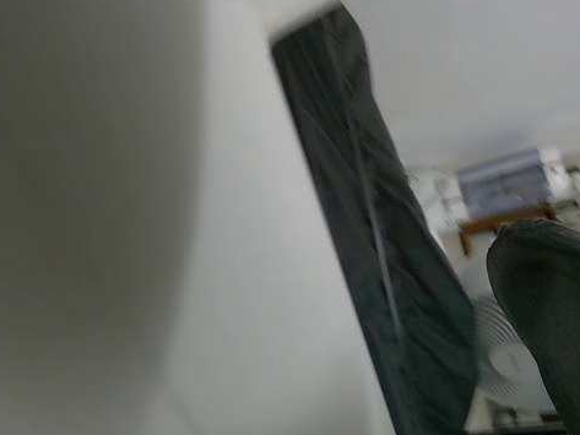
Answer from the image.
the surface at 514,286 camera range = 8.8 cm
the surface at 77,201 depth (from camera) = 9.6 cm
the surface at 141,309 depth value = 9.4 cm
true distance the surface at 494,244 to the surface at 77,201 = 8.0 cm
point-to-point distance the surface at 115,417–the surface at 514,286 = 7.4 cm
